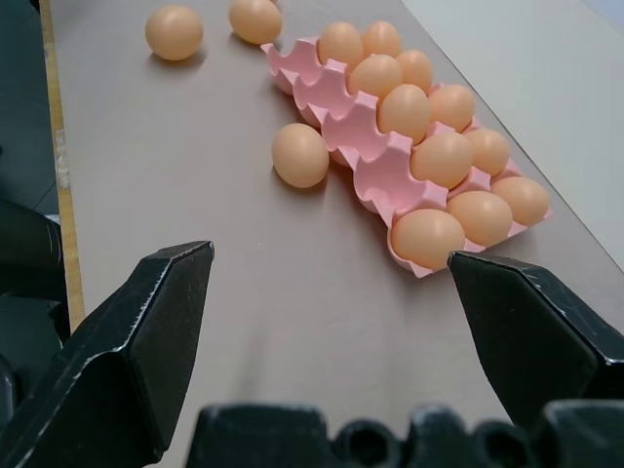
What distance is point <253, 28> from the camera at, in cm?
about 33.6 cm
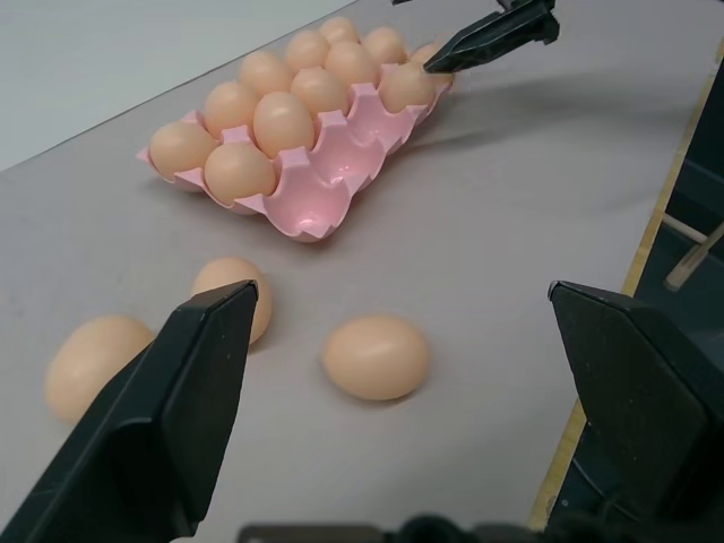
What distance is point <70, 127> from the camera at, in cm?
about 33.5 cm
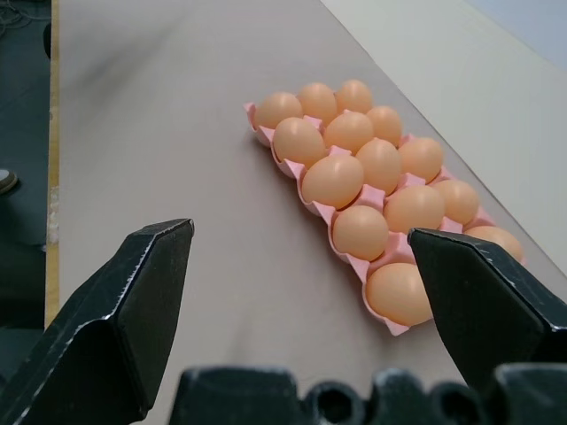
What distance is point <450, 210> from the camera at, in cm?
about 26.4 cm
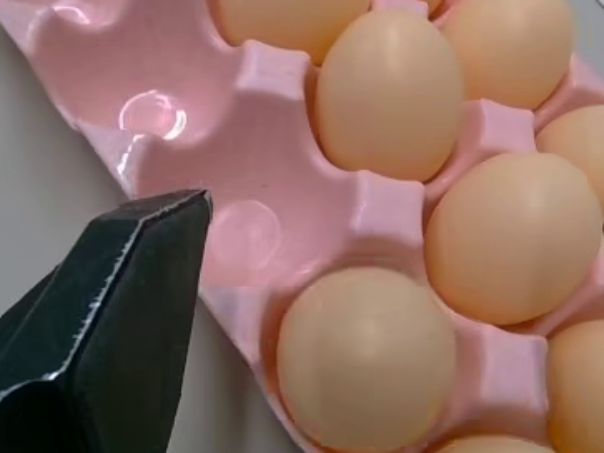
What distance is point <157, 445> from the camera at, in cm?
about 7.9 cm
